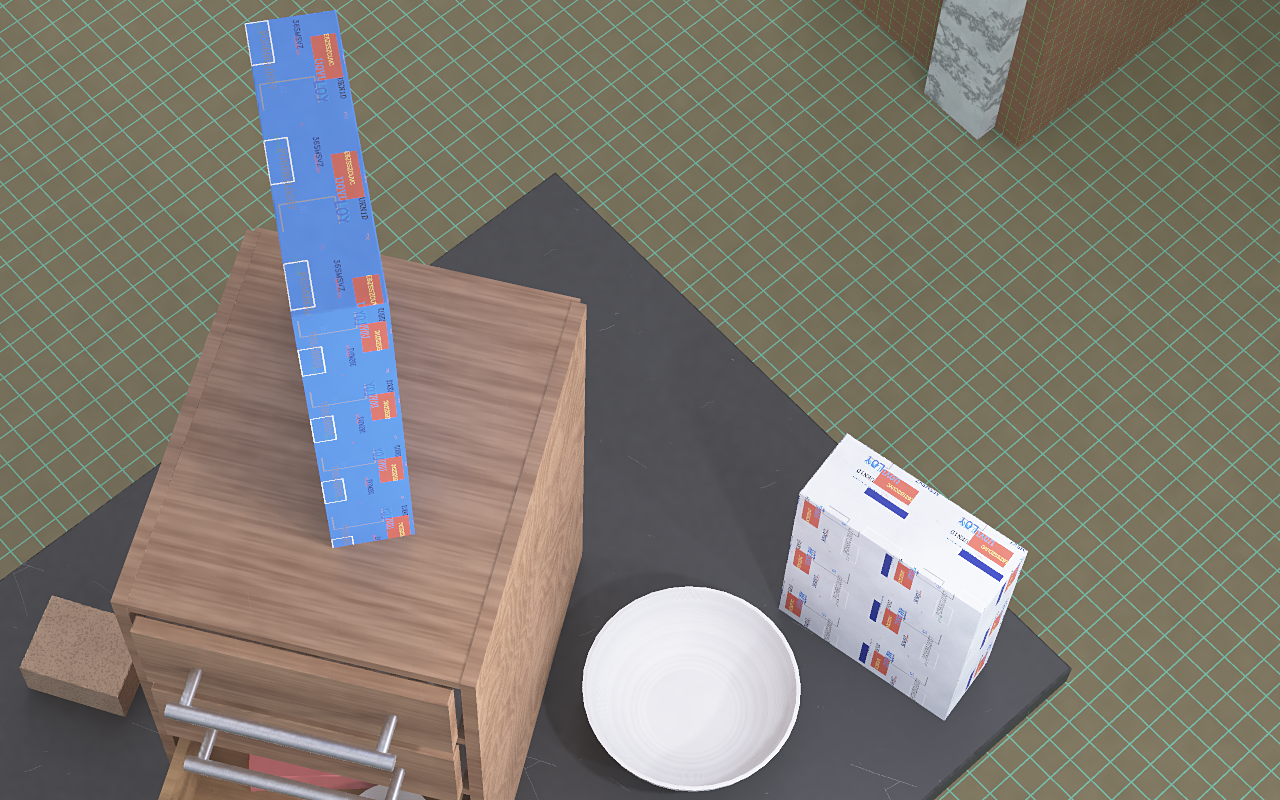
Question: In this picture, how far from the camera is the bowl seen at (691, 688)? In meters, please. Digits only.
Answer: 2.07

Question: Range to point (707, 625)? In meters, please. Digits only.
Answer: 2.08

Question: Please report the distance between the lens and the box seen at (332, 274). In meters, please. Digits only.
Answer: 1.44

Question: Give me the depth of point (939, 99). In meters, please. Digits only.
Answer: 3.35

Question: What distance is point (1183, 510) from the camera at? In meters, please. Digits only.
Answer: 3.10

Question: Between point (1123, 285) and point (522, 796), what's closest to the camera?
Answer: point (522, 796)

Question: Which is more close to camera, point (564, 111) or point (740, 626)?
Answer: point (740, 626)

